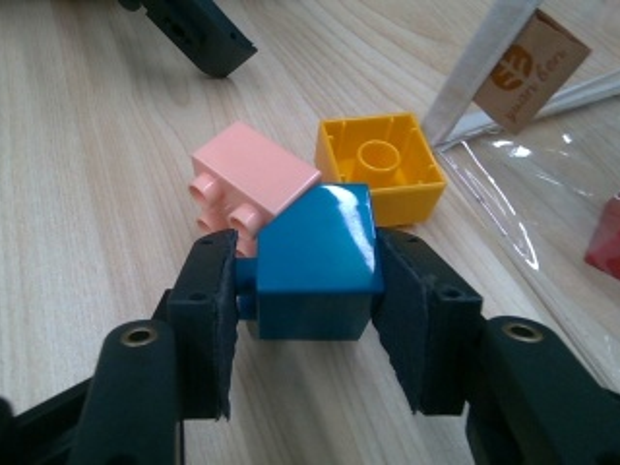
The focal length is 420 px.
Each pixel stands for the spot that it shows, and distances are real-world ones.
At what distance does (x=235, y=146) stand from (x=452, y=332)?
0.07 metres

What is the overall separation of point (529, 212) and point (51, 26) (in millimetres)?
226

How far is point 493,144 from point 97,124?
154 mm

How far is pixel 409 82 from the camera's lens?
188 millimetres

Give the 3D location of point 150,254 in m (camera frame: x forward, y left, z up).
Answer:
(0.130, 0.051, -0.007)

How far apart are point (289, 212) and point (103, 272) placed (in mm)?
69

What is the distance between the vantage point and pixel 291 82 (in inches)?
7.20

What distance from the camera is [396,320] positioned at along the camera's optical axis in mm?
83

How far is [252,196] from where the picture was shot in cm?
10.7

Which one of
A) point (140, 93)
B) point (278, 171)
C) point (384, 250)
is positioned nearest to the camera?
point (384, 250)

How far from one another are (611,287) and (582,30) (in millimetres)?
147

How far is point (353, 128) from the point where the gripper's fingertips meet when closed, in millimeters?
49

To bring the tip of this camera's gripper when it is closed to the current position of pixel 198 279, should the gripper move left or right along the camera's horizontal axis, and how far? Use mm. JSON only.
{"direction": "left", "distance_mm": 18}

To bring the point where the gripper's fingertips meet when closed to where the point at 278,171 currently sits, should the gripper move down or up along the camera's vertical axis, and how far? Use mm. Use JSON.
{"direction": "up", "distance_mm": 23}

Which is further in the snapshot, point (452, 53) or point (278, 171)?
point (452, 53)

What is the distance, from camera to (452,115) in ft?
0.49

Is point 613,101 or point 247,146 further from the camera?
point 613,101

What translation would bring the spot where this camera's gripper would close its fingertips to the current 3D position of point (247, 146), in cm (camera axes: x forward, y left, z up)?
(0.4, 1.6, 3.1)

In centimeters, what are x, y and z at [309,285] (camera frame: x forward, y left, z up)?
(8.2, 0.0, -1.0)

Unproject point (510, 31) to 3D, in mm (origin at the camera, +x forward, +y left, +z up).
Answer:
(119, -54, 55)

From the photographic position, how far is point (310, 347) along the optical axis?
0.390ft

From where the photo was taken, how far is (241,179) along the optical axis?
0.11 metres

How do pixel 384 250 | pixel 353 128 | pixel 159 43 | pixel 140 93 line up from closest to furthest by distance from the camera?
1. pixel 384 250
2. pixel 353 128
3. pixel 140 93
4. pixel 159 43

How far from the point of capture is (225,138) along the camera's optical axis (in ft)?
0.39

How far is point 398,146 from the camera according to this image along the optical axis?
14.2cm

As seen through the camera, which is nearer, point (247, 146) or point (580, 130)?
point (247, 146)

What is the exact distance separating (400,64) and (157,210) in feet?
0.42
